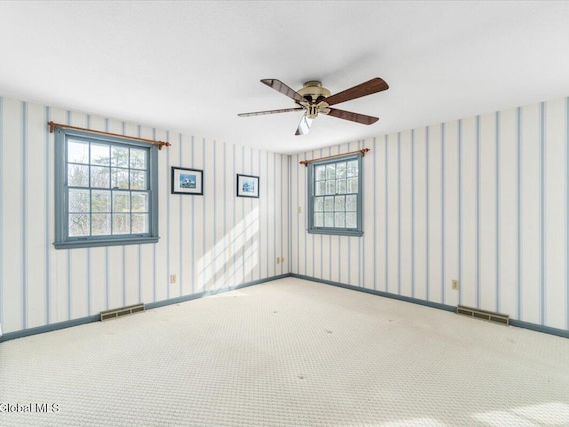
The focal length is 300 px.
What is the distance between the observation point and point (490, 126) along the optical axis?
3456 millimetres

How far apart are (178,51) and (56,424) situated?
249cm

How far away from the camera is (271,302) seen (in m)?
4.11

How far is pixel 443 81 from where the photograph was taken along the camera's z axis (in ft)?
8.63

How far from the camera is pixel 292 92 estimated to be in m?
2.22

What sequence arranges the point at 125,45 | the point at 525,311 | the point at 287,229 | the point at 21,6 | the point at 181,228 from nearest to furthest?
the point at 21,6 → the point at 125,45 → the point at 525,311 → the point at 181,228 → the point at 287,229

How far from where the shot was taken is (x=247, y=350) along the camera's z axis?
2659 millimetres

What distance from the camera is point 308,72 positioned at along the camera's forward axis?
2.41m

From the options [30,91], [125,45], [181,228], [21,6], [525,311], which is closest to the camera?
[21,6]

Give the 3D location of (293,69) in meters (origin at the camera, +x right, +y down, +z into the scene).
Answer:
(0.07, -1.14, 2.37)

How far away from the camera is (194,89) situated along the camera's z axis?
8.99ft

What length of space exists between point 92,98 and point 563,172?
4.72m

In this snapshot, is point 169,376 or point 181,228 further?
point 181,228

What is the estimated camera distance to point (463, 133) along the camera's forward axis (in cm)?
365

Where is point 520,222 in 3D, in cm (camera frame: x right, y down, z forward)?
(255, 10, 329)

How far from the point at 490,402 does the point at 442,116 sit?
9.49 ft

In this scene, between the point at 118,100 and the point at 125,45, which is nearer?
the point at 125,45

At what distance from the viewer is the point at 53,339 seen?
2852mm

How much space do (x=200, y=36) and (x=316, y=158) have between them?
3.51 meters

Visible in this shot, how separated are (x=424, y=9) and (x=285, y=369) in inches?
102

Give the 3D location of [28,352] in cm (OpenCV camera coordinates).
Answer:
(-224, 122, 257)

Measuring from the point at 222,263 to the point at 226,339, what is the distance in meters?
1.84
